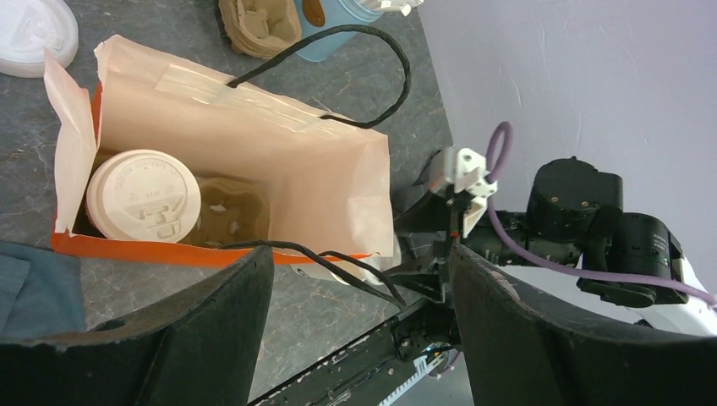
Operator: Tell me whether the surface at (574, 117) is closer to the camera than the surface at (338, 238).
Robot: No.
Operator: Tell me whether the surface at (421, 171) is closer to the camera than the surface at (555, 249).
Robot: No.
Operator: Tell me whether the surface at (681, 310) is closer to the camera than the surface at (196, 330).
Robot: No.
Operator: Can you estimate how far the surface at (574, 117) is from the surface at (492, 243)? Answer in meters.
Robot: Roughly 0.537 meters.
Operator: Estimate the camera's range to the surface at (492, 243). Answer in meters.
Robot: Roughly 0.359 meters.
Operator: Quick check: how far is the surface at (555, 249) from the surface at (196, 330)? Answer in meters.
Robot: Roughly 0.339 meters.
